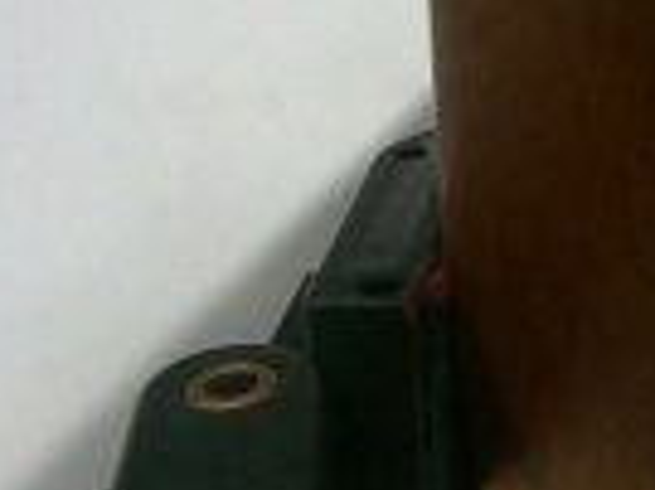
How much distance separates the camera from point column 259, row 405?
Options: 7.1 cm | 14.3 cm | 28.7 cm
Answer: 7.1 cm
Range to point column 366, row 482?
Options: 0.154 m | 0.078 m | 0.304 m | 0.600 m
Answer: 0.078 m
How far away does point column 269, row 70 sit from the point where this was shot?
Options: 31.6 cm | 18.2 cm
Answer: 18.2 cm
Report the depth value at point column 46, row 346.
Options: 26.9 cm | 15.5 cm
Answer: 15.5 cm
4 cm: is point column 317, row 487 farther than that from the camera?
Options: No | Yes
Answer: Yes
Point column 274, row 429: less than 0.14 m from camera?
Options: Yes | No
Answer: Yes
